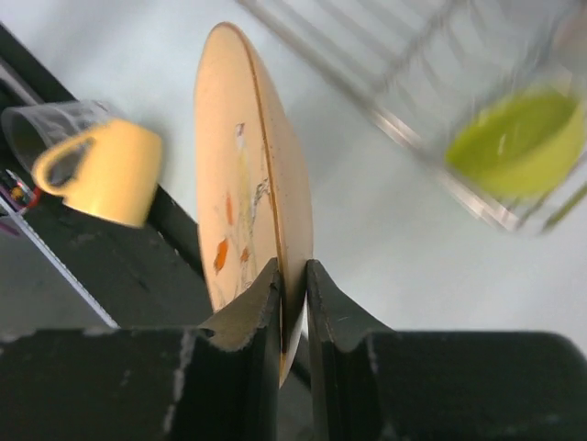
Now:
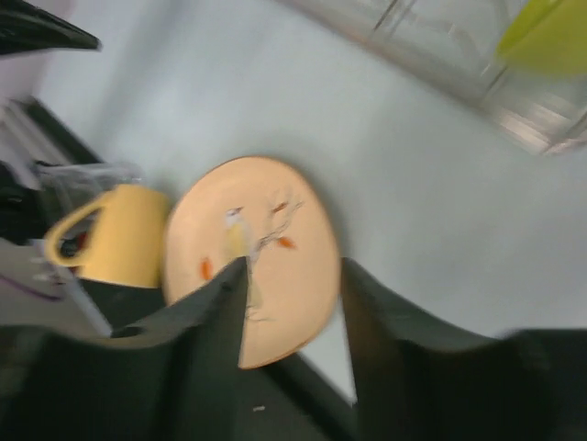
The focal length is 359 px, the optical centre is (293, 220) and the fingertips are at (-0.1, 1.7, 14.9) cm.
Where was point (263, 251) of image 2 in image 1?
[259, 205]
